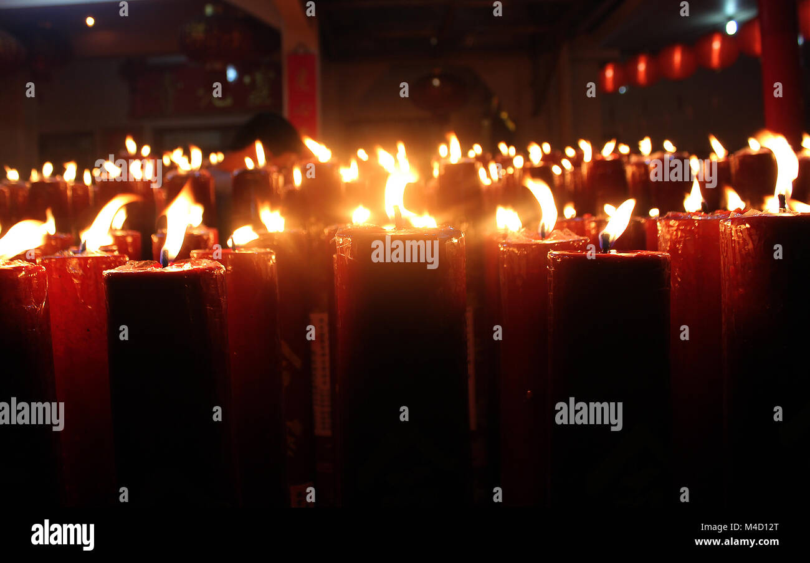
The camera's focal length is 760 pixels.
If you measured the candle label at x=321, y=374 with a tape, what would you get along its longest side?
The object referred to as the candle label at x=321, y=374 is roughly 4.2 inches long.

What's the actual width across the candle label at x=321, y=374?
The real-world width of the candle label at x=321, y=374 is close to 0.6 inches.

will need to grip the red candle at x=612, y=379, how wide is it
A gripper closing on the red candle at x=612, y=379 needs an opening of about 2.8 inches.

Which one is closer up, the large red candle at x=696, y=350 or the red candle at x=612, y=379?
Of the large red candle at x=696, y=350 and the red candle at x=612, y=379, the lower depth value goes to the red candle.

